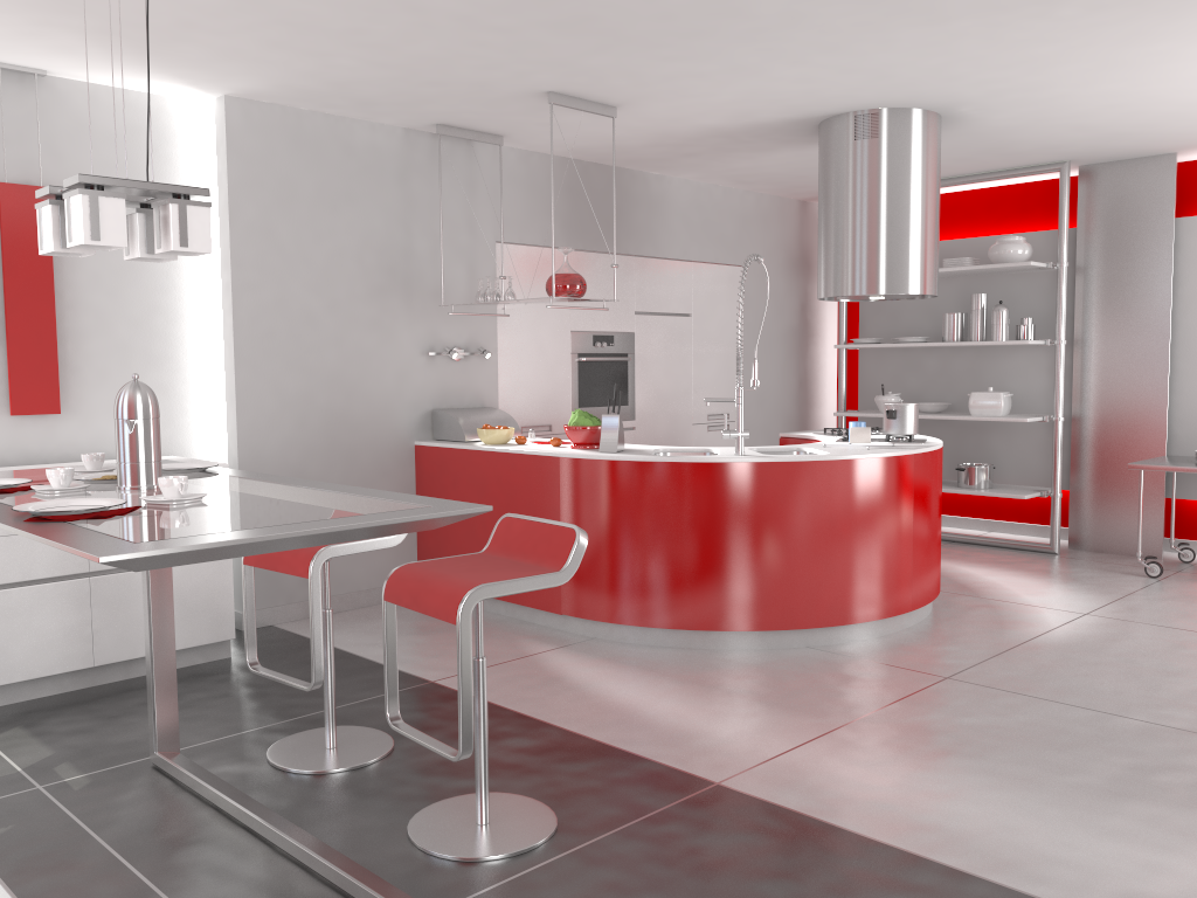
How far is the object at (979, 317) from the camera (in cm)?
716.3
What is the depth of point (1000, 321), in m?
6.949
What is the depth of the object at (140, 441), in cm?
260.3
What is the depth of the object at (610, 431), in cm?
499.1
